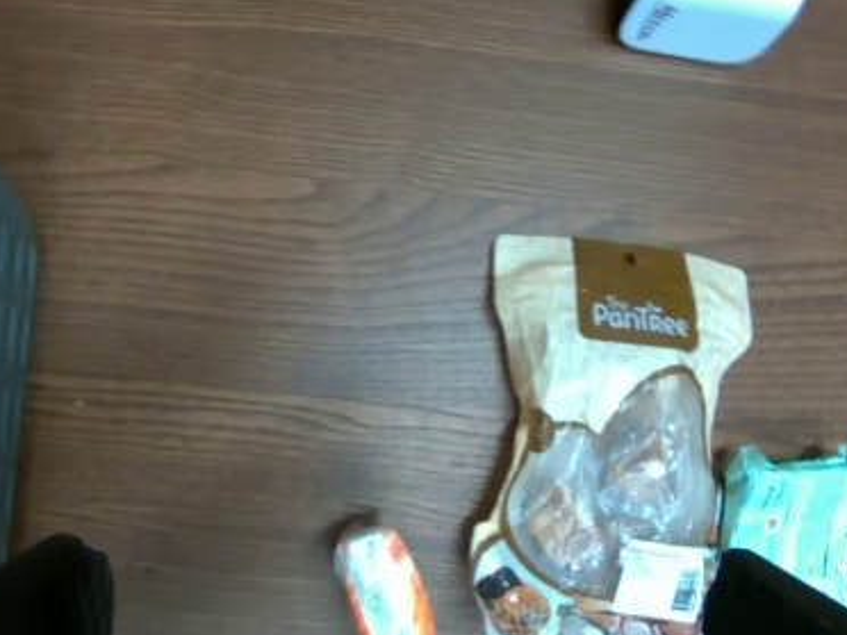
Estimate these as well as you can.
With respect to the barcode label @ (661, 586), the fingertips show up on the left side of the frame.
The vertical direction in the image that takes the gripper toward the barcode label is down.
